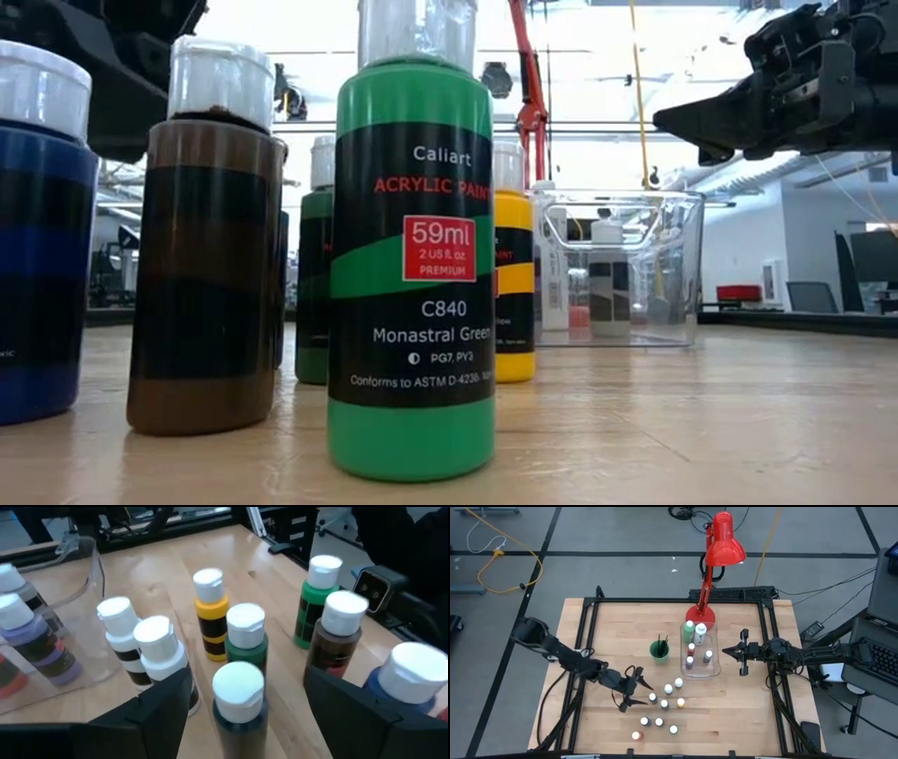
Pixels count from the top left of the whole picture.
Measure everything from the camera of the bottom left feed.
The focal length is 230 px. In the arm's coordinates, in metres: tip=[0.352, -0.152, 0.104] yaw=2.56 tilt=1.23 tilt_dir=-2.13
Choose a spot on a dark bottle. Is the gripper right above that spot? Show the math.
Dark bottle: pixel (238, 699)
Where the gripper would land: (246, 687)
Offset right in the picture ≈ -0.005 m
Offset up in the picture ≈ -0.006 m
Picture right, in the arm's axes = (cos(yaw), sin(yaw)) = (cos(2.56), sin(2.56)) = (-0.836, 0.549)
Picture up, in the arm's axes = (-sin(yaw), cos(yaw)) = (-0.549, -0.836)
Move = offset right × picture right + offset up × picture up = -0.005 × (-0.836, 0.549) + (-0.006) × (-0.549, -0.836) = (0.007, 0.002) m
New position = tip + move = (0.352, -0.152) + (0.007, 0.002) = (0.359, -0.150) m
Distance to move = √(0.007² + 0.002²) = 0.007 m
Lined up (within 0.02 m)? 0.007 < 0.02, so yes
